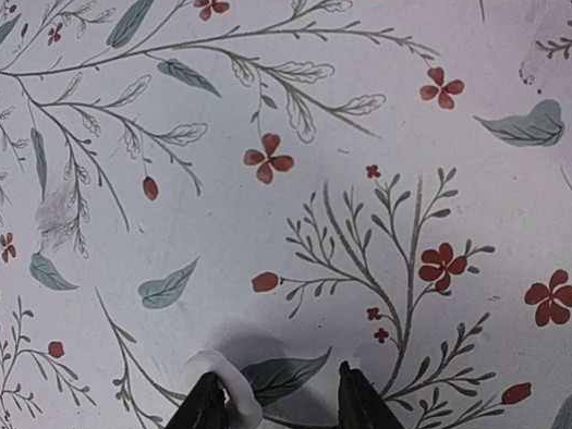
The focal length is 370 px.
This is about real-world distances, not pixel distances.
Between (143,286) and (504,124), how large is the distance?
123 mm

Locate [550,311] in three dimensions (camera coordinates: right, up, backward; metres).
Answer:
(0.075, -0.028, -0.085)

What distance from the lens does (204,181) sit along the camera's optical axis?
113mm

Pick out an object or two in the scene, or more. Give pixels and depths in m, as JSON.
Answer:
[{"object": "counter", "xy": [362, 101], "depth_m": 0.101}]

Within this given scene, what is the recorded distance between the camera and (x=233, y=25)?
11.3 centimetres

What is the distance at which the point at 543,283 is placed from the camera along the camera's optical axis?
8.6 cm

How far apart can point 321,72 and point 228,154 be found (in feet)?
0.123

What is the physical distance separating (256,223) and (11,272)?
0.125 m

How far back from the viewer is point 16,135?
0.462ft

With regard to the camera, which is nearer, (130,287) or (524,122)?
(524,122)

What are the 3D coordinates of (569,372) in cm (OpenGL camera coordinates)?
(8.4, -4.8, -8.1)

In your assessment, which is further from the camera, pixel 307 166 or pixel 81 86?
pixel 81 86

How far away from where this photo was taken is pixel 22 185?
0.138m

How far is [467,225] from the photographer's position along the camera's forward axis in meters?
0.092

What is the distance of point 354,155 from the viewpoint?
10.1cm

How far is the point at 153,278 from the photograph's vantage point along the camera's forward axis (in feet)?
0.383

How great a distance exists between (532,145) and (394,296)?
58 millimetres

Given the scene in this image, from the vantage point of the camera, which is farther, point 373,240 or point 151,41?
point 151,41
